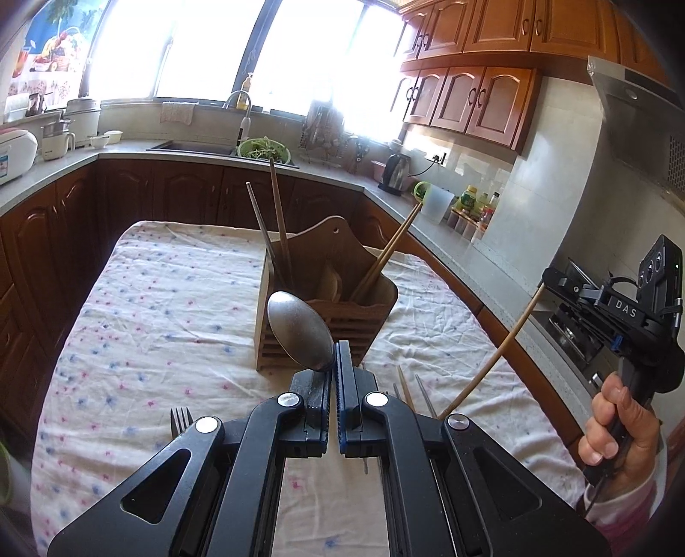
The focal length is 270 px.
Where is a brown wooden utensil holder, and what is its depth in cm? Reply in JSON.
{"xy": [332, 242], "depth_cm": 30.4}
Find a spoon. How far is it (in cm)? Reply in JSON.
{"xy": [298, 327], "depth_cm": 9.4}
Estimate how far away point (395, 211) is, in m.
1.047
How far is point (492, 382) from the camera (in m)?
0.396
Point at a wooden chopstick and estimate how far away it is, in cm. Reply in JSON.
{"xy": [286, 248], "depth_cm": 29.0}
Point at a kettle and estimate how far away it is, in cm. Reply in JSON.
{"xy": [396, 171], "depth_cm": 135.7}
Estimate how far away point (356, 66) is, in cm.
148.4
